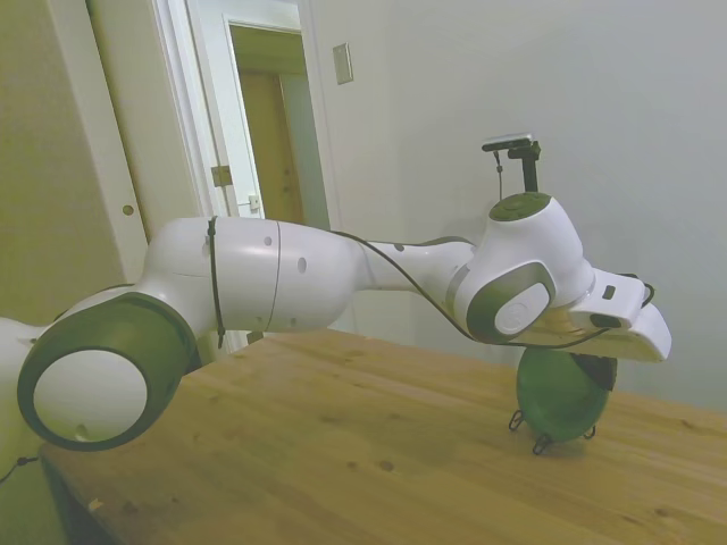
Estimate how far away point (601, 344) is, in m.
0.571
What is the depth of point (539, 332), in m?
0.628
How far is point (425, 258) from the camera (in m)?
0.579
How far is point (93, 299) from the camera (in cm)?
37.0
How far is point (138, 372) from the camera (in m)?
0.320
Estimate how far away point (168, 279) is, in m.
0.372
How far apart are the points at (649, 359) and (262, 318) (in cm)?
46.2
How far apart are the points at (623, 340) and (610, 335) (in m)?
0.015
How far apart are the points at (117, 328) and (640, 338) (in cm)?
53.6
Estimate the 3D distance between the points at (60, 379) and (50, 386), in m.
0.008
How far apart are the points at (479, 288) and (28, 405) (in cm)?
40.3
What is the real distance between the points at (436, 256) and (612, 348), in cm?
25.0
